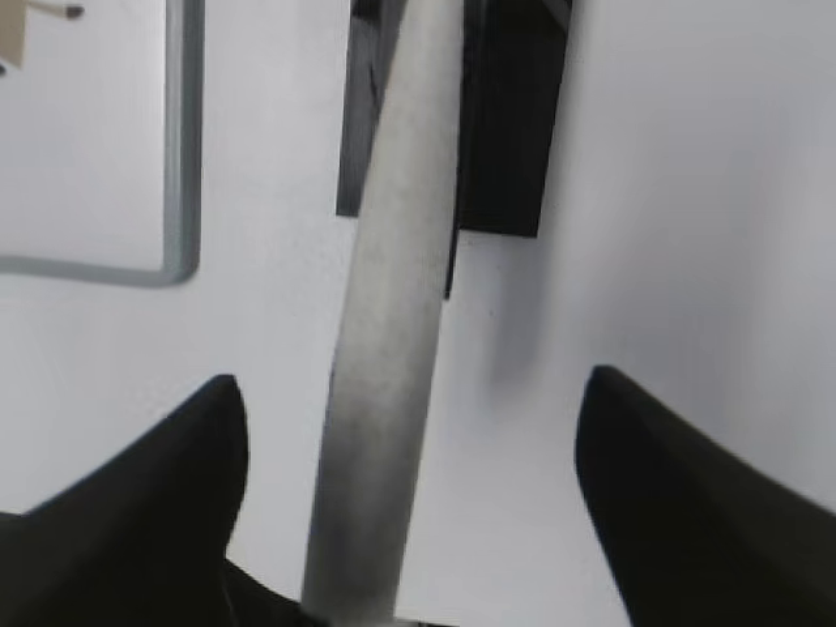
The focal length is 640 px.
Q: Check the distance from my fingertips to the knife @ (385, 328). Answer in meters.
A: 0.024m
